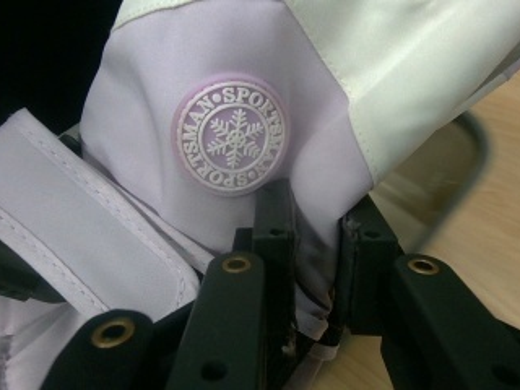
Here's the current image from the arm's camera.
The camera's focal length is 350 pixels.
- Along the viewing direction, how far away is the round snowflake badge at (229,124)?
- approximately 81 millimetres
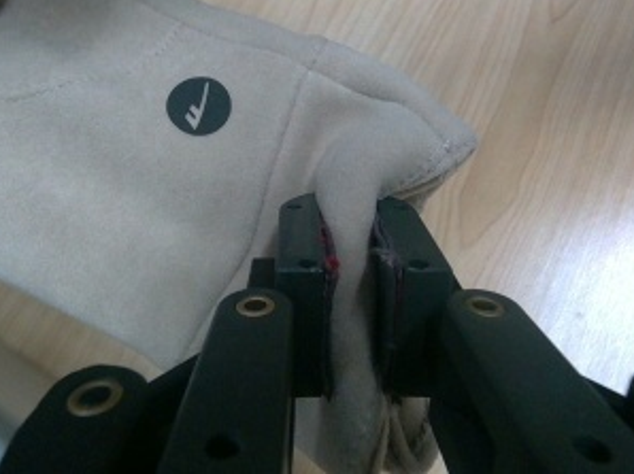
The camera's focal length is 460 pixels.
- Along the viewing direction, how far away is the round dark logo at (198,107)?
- approximately 159 millimetres
